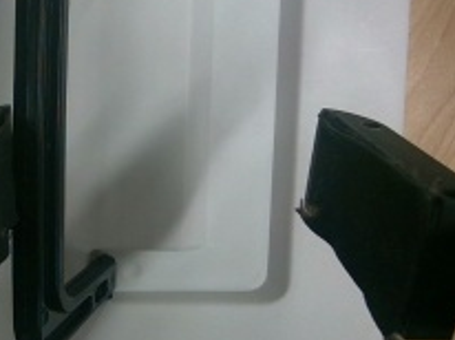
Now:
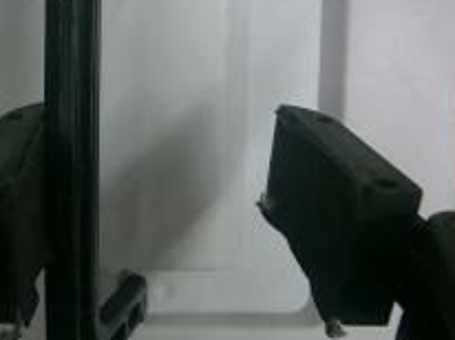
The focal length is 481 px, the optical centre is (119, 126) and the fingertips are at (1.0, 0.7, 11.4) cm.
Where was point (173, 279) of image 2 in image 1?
[141, 259]
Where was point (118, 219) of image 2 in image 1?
[87, 203]
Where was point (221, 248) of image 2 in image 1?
[187, 230]
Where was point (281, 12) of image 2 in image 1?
[243, 10]
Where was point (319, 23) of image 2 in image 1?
[278, 21]
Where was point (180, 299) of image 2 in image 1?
[147, 277]
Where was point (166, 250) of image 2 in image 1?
[135, 232]
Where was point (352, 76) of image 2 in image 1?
[306, 71]
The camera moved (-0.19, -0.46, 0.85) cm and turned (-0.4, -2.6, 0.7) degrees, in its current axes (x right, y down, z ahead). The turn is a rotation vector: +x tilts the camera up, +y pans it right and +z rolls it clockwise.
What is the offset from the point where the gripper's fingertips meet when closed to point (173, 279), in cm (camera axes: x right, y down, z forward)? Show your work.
Match in image 1: (141, 259)
Lens distortion: small
Without the rotation = (141, 259) rotated by (0.4, 2.6, -0.7) degrees = (164, 255)
Disparity in y = 255 - 279 = -24 px
Pixels from centre = 255 - 126 = 129 px
Depth = (focal length × move down - pixels from centre × move ahead) / disparity = (481 × (-0.46) - 129 × 0.85) / (-24) = (-221.26 - 109.65) / (-24) = -330.91 / (-24) = 13.8 cm
Right of the camera = (x - centre x) × depth / focal length = (173 - 119) × 13.8 / 481 = 1.5 cm
Down from the camera = (y - centre y) × depth / focal length = (279 - 126) × 13.8 / 481 = 4.4 cm
From the fingertips = (right, down, depth) - fingertips = (1.5, 4.4, 13.8) - (1.0, 0.7, 11.4) = (0.5, 3.7, 2.4) cm
Between the fingers? no
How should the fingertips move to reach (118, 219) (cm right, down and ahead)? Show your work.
Match in image 1: (87, 203)
Lens distortion: small
Without the rotation = (87, 203) rotated by (0.4, 2.6, -0.7) degrees = (110, 200)
Disparity in y = 200 - 219 = -19 px
Pixels from centre = 200 - 126 = 74 px
Depth = (focal length × move down - pixels from centre × move ahead) / disparity = (481 × (-0.46) - 74 × 0.85) / (-19) = (-221.26 - 62.9) / (-19) = -284.16 / (-19) = 15.0 cm
Right of the camera = (x - centre x) × depth / focal length = (118 - 119) × 15.0 / 481 = 0.0 cm
Down from the camera = (y - centre y) × depth / focal length = (219 - 126) × 15.0 / 481 = 2.9 cm
From the fingertips = (right, down, depth) - fingertips = (0.0, 2.9, 15.0) - (1.0, 0.7, 11.4) = (-1.0, 2.2, 3.6) cm
Between the fingers? no
